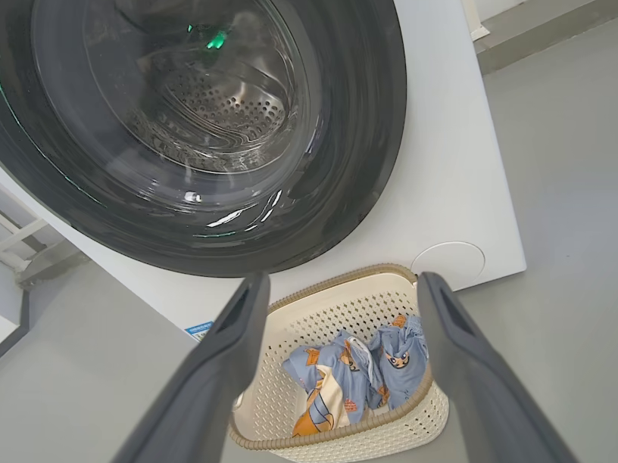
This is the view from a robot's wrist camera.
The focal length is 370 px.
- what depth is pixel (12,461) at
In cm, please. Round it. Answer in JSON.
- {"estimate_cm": 88}
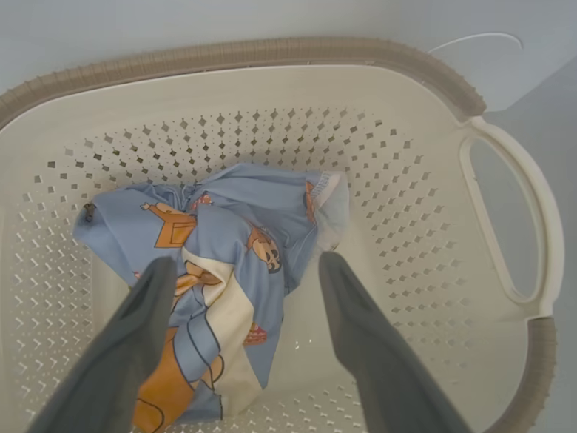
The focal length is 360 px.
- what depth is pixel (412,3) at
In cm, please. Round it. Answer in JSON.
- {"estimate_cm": 19}
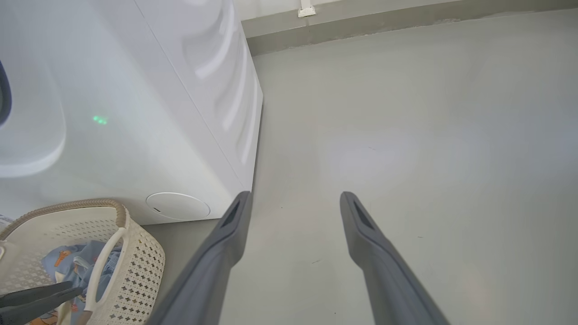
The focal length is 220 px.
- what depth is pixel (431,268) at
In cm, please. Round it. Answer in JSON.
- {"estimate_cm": 31}
